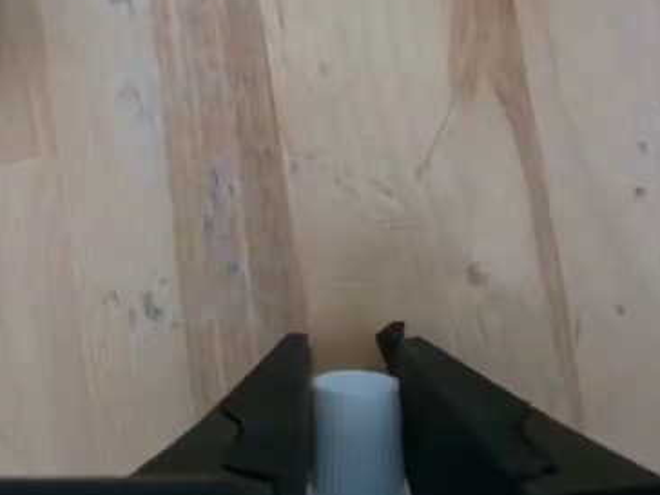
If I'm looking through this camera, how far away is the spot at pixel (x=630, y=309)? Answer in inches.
4.0 in
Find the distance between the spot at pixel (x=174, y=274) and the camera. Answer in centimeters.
10.6 cm
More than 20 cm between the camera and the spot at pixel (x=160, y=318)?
no
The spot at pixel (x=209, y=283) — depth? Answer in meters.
0.105 m
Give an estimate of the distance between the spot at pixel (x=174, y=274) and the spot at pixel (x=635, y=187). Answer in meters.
0.081 m
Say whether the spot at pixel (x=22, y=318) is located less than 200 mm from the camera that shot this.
yes
